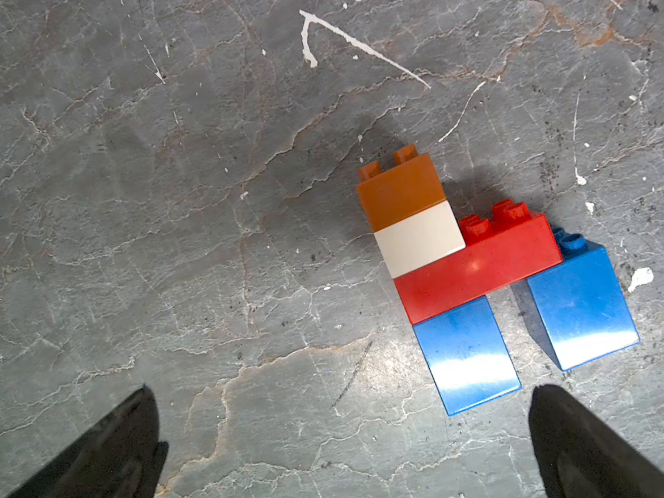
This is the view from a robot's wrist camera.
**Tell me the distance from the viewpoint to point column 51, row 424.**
22.2 centimetres

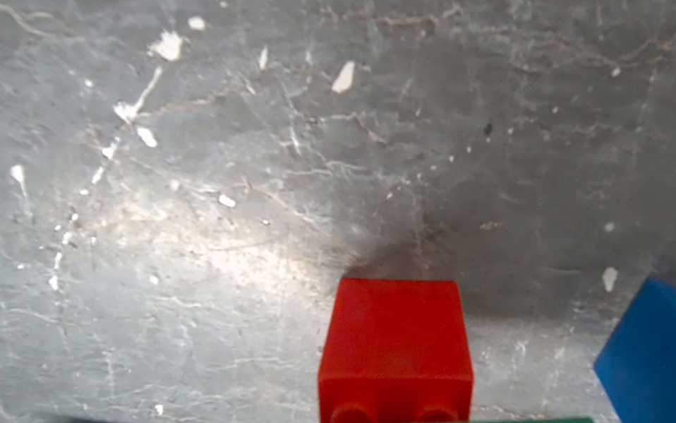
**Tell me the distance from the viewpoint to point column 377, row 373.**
9.6 centimetres

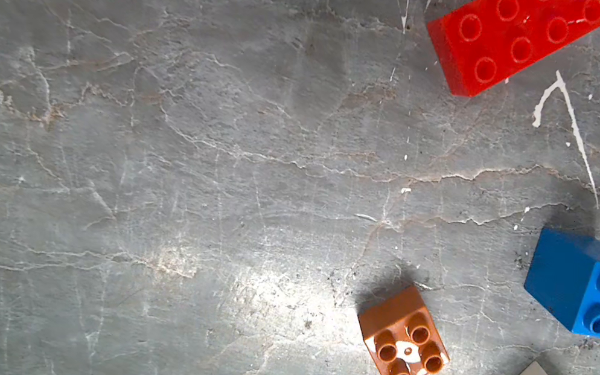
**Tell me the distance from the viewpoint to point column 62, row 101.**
17.4 centimetres

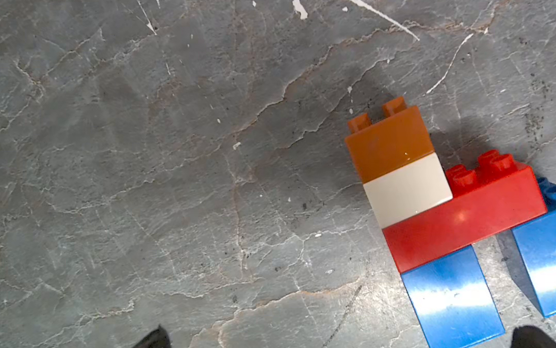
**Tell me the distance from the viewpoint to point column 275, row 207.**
17.9 centimetres

